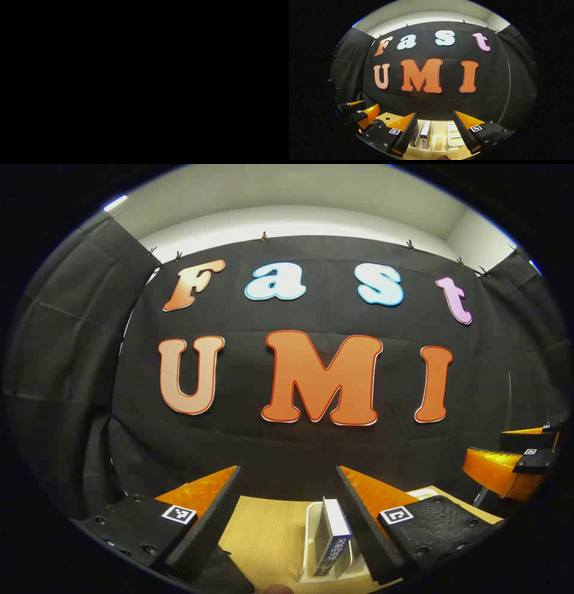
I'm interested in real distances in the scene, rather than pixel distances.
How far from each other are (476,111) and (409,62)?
854 mm

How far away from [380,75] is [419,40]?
22.52 inches

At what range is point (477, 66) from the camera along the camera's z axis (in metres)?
0.522

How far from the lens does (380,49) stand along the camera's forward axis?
61.6cm

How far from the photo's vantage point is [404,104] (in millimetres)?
649

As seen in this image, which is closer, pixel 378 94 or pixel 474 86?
pixel 474 86

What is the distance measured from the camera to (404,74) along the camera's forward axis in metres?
0.588

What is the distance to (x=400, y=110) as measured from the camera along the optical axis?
0.672 m

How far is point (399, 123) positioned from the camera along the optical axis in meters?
0.092

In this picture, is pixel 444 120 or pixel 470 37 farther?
pixel 444 120

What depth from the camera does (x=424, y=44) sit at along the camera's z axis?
1.825 ft

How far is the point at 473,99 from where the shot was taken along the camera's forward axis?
57.0 centimetres

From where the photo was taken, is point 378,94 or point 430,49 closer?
point 430,49

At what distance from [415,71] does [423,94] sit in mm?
233

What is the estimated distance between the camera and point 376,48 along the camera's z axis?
62.7 cm

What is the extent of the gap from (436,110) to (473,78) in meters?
0.478

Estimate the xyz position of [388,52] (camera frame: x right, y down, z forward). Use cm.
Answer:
(-47.0, -35.2, 60.0)

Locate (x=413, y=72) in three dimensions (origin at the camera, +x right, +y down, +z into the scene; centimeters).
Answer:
(-15.8, -9.0, 57.6)

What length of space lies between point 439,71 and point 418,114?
531mm

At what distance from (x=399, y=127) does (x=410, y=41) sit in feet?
2.460

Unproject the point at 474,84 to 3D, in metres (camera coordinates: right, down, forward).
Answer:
(0.379, 0.029, 0.547)
